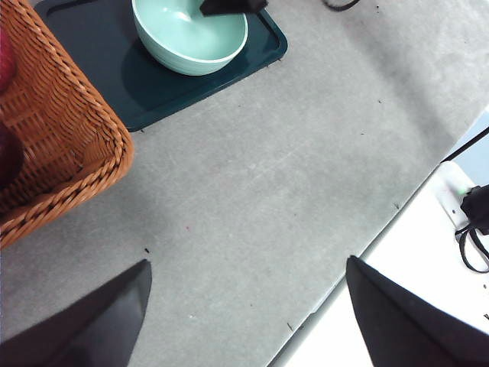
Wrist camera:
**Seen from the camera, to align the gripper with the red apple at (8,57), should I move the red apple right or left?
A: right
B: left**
A

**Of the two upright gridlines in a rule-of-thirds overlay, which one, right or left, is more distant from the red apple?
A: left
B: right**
B

